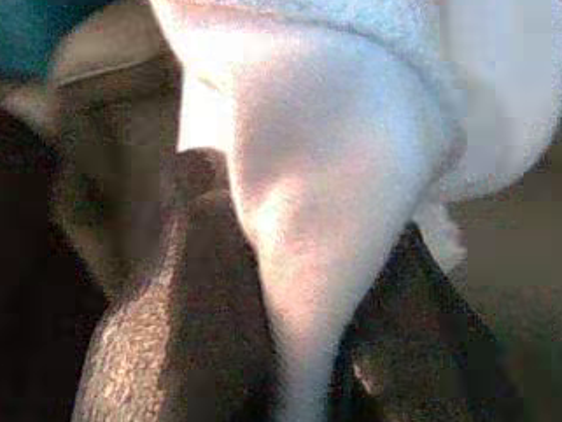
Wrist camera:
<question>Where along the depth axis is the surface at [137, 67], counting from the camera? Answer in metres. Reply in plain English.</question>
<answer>The surface at [137, 67] appears at a camera distance of 0.749 metres.</answer>
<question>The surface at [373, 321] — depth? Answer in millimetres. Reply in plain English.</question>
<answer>From the viewpoint of this photo, the surface at [373, 321] is 63 millimetres away.</answer>
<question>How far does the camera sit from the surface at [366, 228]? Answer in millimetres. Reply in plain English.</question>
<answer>In camera coordinates, the surface at [366, 228] has a depth of 63 millimetres.</answer>
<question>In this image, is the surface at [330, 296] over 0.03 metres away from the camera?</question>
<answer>Yes</answer>
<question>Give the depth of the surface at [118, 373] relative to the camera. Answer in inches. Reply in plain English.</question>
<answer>The surface at [118, 373] lies at roughly 2.4 inches from the camera.</answer>
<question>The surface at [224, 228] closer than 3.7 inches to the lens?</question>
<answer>Yes</answer>
